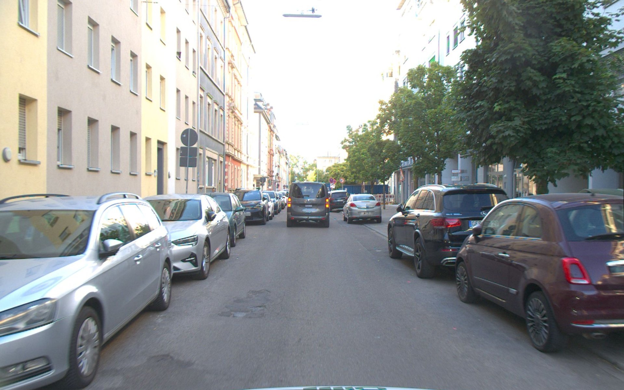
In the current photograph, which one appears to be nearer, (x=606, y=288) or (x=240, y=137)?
(x=606, y=288)

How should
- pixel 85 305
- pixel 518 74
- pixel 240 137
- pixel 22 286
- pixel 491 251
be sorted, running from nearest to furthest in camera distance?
pixel 22 286 → pixel 85 305 → pixel 491 251 → pixel 518 74 → pixel 240 137

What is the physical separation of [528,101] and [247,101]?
4677 cm

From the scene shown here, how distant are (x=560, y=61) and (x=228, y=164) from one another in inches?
1288

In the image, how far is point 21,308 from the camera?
3577 millimetres

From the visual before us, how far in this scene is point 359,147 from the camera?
169ft

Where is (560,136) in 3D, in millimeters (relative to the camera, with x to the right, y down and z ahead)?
(6100, -1318, 13154)

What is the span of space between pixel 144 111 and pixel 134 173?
240 centimetres

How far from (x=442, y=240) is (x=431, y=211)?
822 mm

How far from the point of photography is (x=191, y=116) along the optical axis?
28243 millimetres

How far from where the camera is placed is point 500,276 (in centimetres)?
631

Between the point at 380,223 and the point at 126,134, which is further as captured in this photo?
the point at 380,223

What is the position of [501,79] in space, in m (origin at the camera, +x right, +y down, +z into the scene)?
(4.36, -2.53, 12.41)

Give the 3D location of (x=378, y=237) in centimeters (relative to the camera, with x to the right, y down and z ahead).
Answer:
(213, 150, 1834)

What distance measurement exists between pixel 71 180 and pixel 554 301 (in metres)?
12.4

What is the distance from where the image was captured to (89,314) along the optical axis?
4117 mm

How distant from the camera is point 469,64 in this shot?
1365cm

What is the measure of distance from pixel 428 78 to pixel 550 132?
43.7ft

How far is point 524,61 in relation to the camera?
1207cm

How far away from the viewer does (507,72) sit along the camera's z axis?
1240cm

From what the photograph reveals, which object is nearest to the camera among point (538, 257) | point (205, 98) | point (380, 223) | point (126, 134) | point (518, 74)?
point (538, 257)

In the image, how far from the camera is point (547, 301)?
5.16 metres

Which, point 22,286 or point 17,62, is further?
point 17,62
